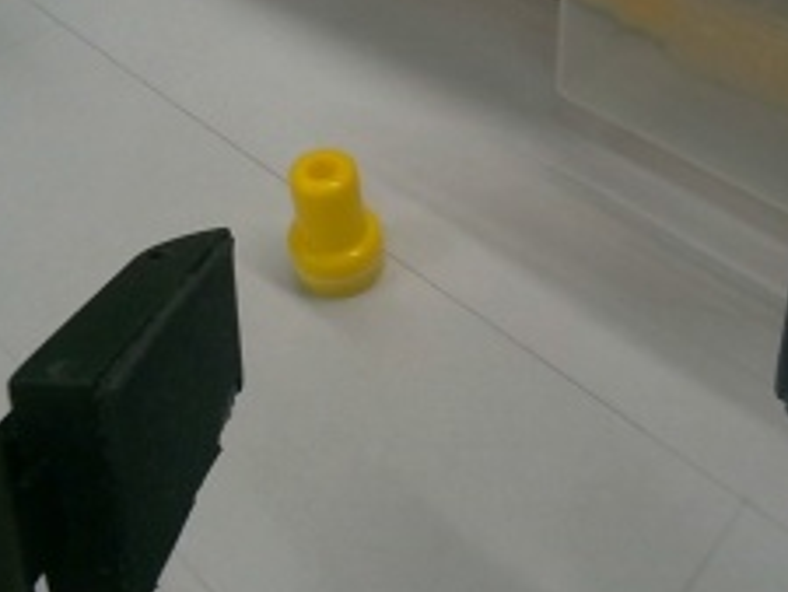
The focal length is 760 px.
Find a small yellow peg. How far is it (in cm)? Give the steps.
Position in the image: (334, 225)
Edge pixels: (336, 148), (336, 296)
Apparent size = 296 - 148 = 148 px
Real size ~ 4.1 cm
Distance = focal length * real size / apparent size = 760 * 4.1 / 148 = 21.1 cm
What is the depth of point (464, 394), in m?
0.192
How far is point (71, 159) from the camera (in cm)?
25.5
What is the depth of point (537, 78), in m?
0.276
